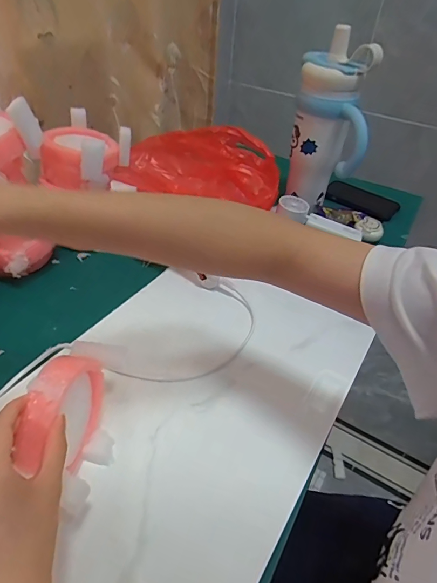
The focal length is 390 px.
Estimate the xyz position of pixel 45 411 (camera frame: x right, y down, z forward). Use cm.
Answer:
(-12.8, 8.8, 28.7)

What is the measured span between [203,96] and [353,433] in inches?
43.31

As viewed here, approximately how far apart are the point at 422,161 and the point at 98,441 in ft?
3.949

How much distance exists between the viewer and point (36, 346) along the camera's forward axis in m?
0.464

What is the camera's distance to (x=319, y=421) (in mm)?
416

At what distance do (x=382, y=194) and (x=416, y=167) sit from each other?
1.582 ft

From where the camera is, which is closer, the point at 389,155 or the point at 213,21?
the point at 213,21

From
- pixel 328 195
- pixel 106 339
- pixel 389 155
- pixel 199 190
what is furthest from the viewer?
pixel 389 155

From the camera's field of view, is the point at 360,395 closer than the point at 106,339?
No

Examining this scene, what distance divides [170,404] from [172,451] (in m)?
0.047

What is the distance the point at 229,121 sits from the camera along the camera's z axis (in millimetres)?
1446

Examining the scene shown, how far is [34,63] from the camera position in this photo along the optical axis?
0.707 meters

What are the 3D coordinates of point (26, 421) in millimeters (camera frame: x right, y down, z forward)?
(-141, 95, 284)

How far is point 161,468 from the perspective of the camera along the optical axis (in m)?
0.375

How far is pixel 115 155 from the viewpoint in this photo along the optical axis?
1.829 feet

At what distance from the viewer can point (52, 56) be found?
0.728 metres

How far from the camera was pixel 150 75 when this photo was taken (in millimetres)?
857

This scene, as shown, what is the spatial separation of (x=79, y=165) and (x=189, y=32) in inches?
24.18

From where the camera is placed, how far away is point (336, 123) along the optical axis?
2.044 ft

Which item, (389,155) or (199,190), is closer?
(199,190)

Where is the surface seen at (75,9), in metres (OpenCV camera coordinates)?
(-0.308, -0.607, 0.838)

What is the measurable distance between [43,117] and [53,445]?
700 millimetres

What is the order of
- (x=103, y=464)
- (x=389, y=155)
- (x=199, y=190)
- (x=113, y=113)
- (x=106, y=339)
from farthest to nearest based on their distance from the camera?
(x=389, y=155), (x=113, y=113), (x=199, y=190), (x=106, y=339), (x=103, y=464)
